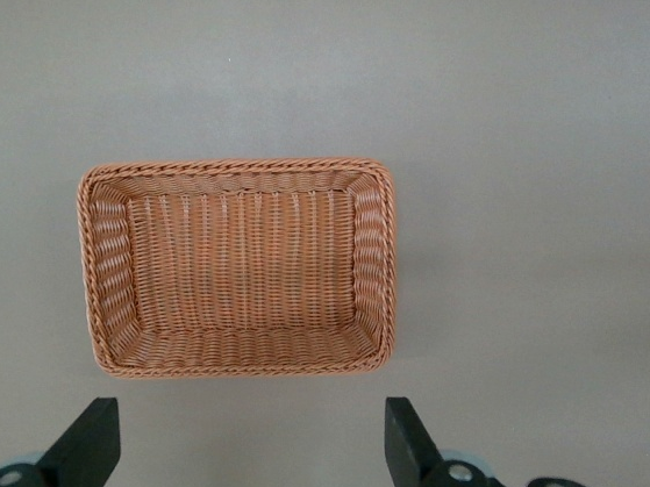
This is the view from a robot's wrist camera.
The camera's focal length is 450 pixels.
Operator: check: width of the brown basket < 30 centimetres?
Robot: Yes.
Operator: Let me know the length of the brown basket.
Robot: 33.8 centimetres.
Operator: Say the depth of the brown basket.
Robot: 55.0 centimetres.
